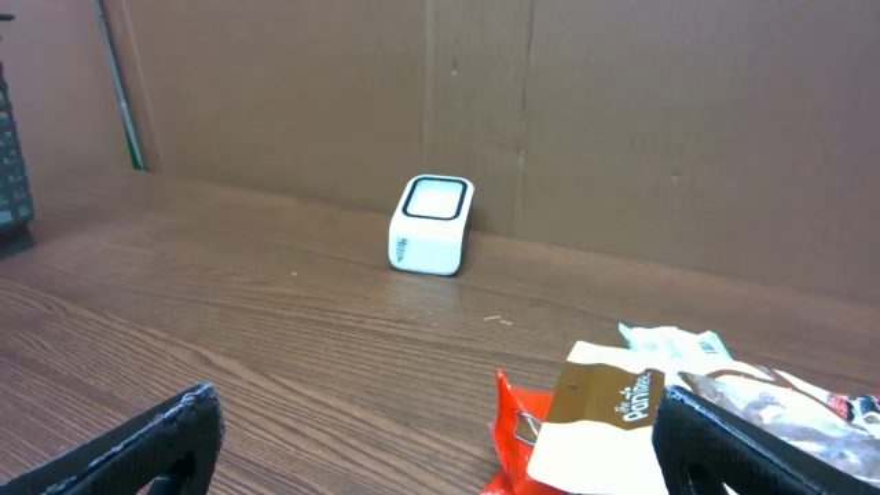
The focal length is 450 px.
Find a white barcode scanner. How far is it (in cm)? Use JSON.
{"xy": [429, 220], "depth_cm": 53.3}
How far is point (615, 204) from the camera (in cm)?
57.8
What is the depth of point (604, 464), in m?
0.22
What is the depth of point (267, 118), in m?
0.77
